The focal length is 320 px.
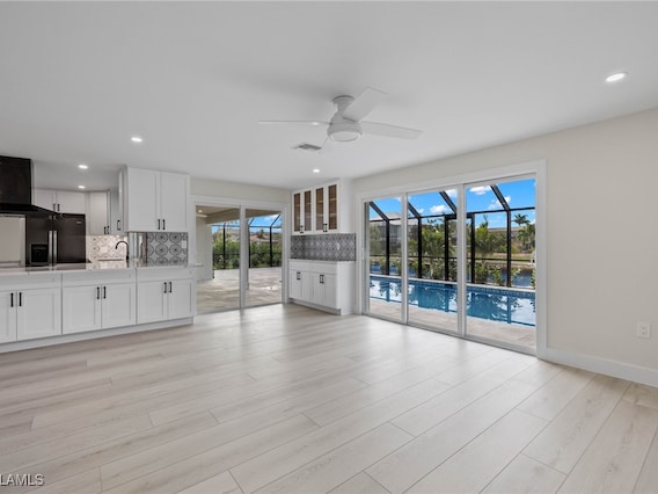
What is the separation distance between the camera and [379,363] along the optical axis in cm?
320

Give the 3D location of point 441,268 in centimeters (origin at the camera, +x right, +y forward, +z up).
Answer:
(168, 465, -32)

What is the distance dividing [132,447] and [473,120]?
3.60 m

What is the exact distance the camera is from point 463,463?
1.74m

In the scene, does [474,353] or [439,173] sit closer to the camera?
[474,353]

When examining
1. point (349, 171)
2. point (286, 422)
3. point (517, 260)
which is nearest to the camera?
point (286, 422)

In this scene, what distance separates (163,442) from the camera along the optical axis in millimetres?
1964

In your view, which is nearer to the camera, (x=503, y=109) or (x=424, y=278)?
(x=503, y=109)

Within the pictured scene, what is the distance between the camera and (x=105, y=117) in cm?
290

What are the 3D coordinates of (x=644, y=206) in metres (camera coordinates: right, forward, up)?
(2.74, 2.68, 0.35)

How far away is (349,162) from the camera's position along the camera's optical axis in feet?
14.8

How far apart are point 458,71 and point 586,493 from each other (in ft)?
8.13

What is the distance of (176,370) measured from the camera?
308 cm

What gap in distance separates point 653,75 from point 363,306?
4.36 metres

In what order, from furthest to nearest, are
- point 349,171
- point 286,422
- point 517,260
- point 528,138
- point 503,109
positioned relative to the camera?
1. point 349,171
2. point 517,260
3. point 528,138
4. point 503,109
5. point 286,422

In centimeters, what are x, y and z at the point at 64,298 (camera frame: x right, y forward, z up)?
(-330, 400, -64)

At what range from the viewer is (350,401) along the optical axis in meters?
2.43

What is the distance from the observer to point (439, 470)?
5.54 ft

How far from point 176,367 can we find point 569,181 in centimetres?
434

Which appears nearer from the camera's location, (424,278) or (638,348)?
(638,348)

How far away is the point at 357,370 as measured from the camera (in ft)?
9.93

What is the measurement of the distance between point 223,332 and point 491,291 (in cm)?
394

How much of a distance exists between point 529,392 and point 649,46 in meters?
2.48
